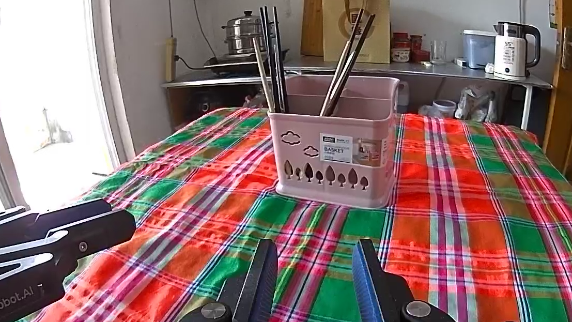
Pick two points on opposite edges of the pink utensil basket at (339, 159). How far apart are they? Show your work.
Physical size ≈ 14.6 cm
Opposite edges: (272, 138), (393, 143)
Size in pixels = sqrt((393 - 272)^2 + (143 - 138)^2) = 121 px
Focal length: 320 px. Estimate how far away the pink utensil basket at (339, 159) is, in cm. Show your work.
Depth = focal length * physical size / size in pixels = 320 * 14.6 / 121 = 38.6 cm
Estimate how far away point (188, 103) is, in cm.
166.3
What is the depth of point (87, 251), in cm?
12.5
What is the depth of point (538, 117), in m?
1.14
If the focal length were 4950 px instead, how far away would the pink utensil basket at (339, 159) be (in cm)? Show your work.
Depth = focal length * physical size / size in pixels = 4950 * 14.6 / 121 = 597.3 cm
